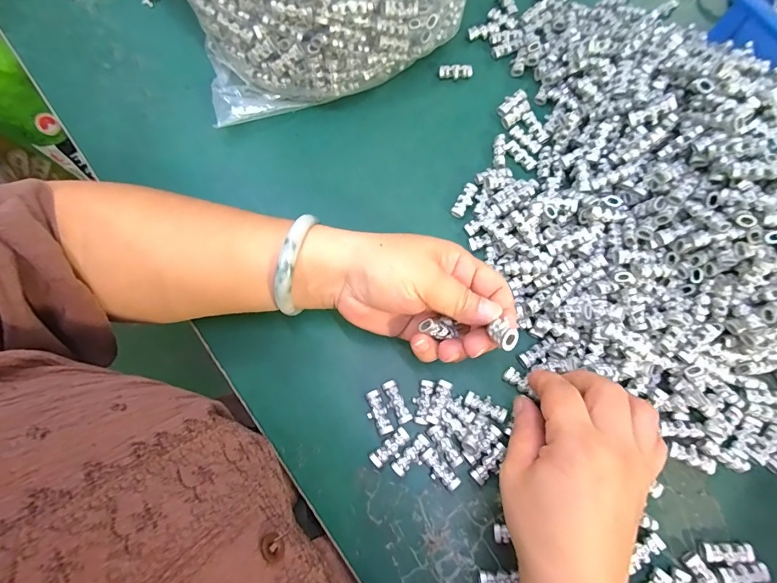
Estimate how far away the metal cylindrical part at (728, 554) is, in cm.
25.9
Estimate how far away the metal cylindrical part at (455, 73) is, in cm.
37.3
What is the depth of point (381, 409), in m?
0.277
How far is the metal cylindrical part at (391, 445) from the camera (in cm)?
27.4
